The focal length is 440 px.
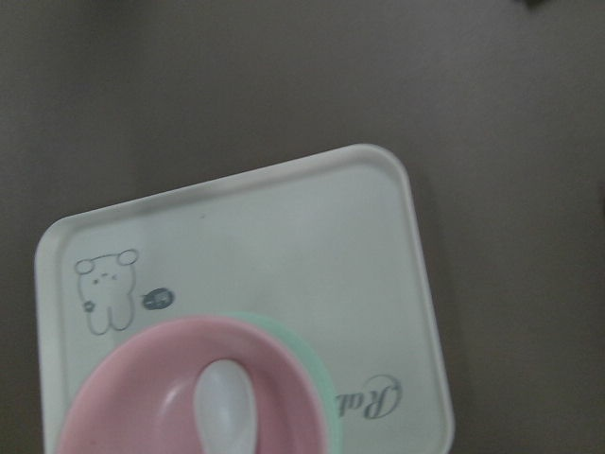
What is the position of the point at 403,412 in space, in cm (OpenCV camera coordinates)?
(6.5, 12.2, 28.5)

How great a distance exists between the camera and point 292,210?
32.2 cm

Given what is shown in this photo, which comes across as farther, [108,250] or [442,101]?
[108,250]

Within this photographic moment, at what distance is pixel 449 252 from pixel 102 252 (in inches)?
10.62

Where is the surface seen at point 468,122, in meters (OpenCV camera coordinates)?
(0.113, -0.071, 0.301)

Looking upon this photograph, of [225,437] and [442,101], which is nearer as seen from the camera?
[225,437]

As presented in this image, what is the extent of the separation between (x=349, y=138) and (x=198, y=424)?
214 millimetres

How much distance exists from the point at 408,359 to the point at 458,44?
22.1 centimetres

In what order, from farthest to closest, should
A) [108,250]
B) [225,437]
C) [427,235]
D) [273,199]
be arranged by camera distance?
[108,250]
[273,199]
[427,235]
[225,437]

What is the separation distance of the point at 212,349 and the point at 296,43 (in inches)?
9.30

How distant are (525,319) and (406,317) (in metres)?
0.074

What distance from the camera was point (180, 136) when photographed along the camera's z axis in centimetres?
35.5

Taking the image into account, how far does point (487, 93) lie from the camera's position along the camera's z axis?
30.0 cm

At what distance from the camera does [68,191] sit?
14.75 inches

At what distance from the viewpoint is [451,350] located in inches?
11.19

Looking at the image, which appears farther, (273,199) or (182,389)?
(273,199)

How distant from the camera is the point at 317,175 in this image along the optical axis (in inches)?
12.61

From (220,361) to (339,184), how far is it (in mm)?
145

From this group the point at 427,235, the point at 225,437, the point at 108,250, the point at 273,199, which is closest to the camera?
the point at 225,437

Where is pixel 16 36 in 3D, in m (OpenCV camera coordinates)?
(-0.273, -0.180, 0.414)

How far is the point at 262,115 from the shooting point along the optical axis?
13.36 inches

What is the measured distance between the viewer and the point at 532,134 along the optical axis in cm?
29.0

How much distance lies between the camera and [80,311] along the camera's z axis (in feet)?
1.164
